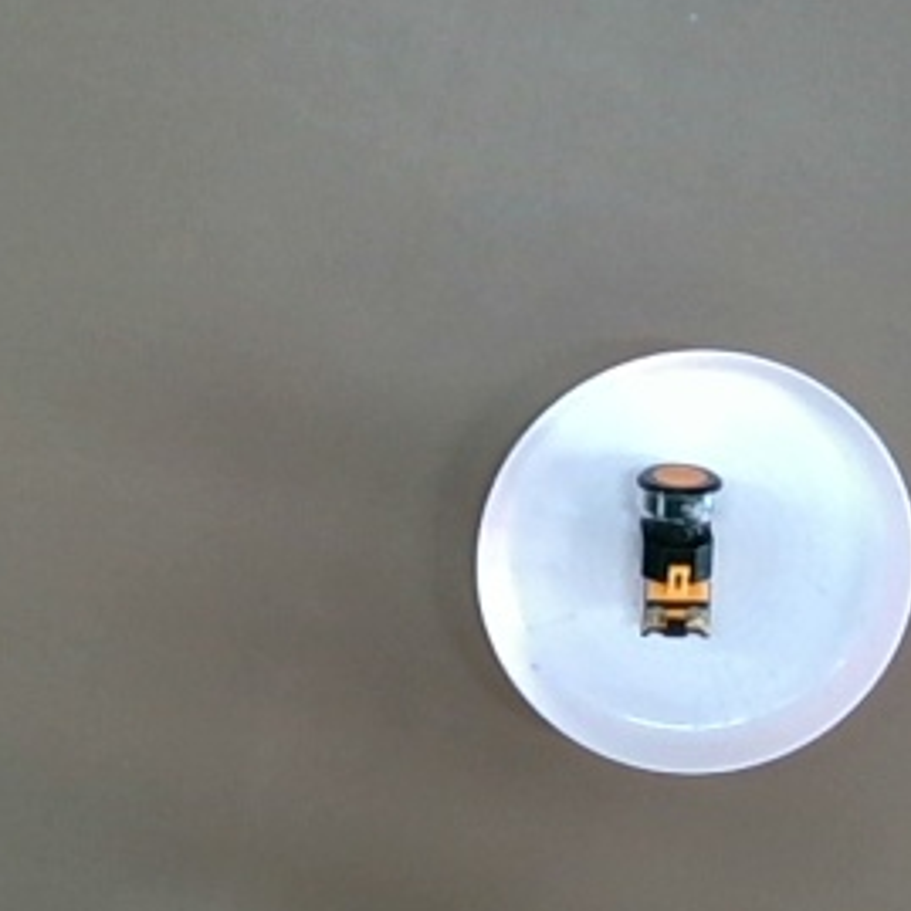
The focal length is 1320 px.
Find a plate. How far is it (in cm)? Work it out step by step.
Location: (817, 543)
Endpoints: (697, 350), (697, 773)
Span in pixels = 773 - 350 = 423 px
Physical span ≈ 18.4 cm
Depth = focal length · physical span / span in pixels = 1320 · 18.4 / 423 = 57.4 cm
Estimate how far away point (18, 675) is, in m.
0.600
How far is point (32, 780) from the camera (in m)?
0.610
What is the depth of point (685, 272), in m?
0.546
